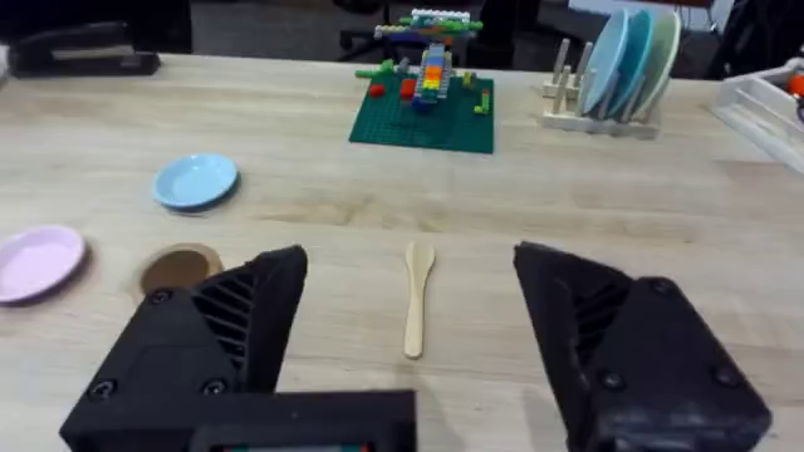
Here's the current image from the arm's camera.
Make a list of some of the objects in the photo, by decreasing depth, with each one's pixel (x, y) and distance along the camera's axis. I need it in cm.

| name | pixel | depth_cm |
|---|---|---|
| black plastic device | [97, 49] | 59.3 |
| green lego baseplate | [451, 124] | 53.7 |
| white tray | [753, 106] | 53.7 |
| blue plate | [607, 54] | 48.2 |
| blue plate | [632, 64] | 46.5 |
| blue plate | [194, 181] | 45.9 |
| wooden spoon | [420, 256] | 39.4 |
| pink plate | [35, 260] | 38.5 |
| brown round coaster | [179, 265] | 33.3 |

